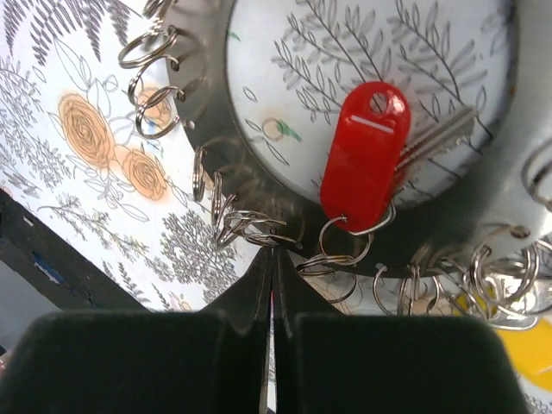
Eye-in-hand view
1. please estimate depth for the red tag seen at (371, 138)
Tell me briefly.
Roughly 0.100 m.
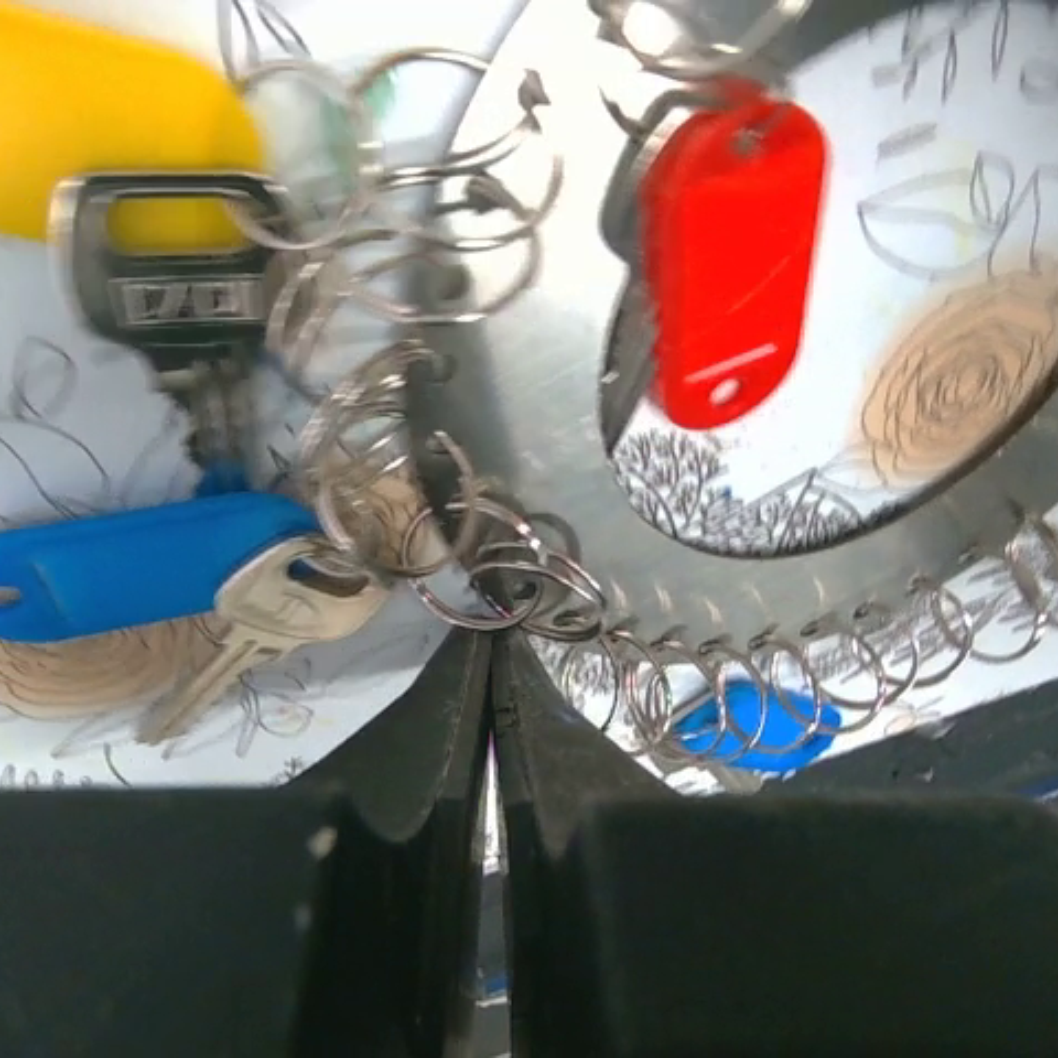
2. please estimate depth for the silver key seen at (276, 616)
Tell me briefly.
Roughly 0.132 m.
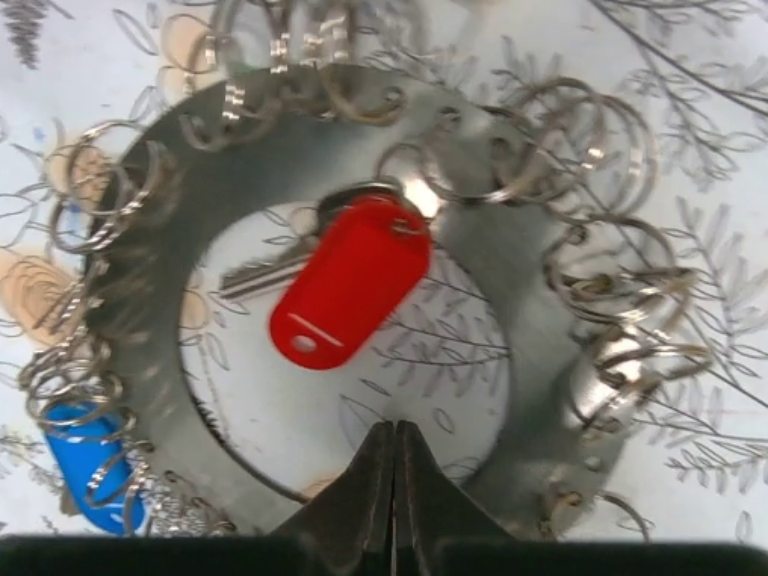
3. please estimate depth for the silver key seen at (260, 275)
Tell me briefly.
Roughly 0.142 m.
